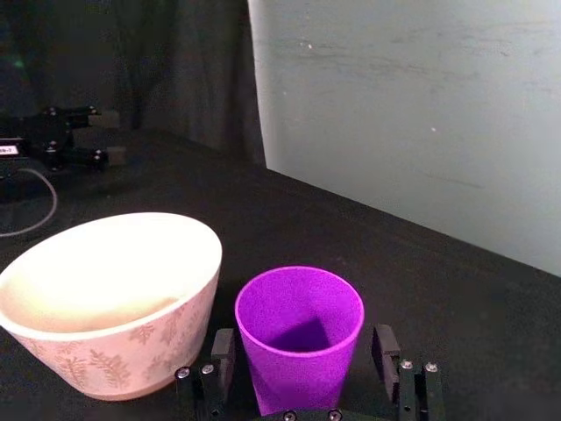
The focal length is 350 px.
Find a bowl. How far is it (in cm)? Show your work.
Position in the image: (114, 297)
Opposite edges: (111, 217), (111, 400)
Apparent size = 400 - 217 = 183 px
Real size ~ 13.1 cm
Distance = focal length * real size / apparent size = 350 * 13.1 / 183 = 25.1 cm
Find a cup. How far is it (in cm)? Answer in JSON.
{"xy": [299, 333], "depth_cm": 22.2}
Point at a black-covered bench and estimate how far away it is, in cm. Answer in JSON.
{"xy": [411, 263], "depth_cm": 34.4}
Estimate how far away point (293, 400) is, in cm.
16.5
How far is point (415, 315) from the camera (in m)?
0.288
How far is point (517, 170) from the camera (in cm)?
56.7
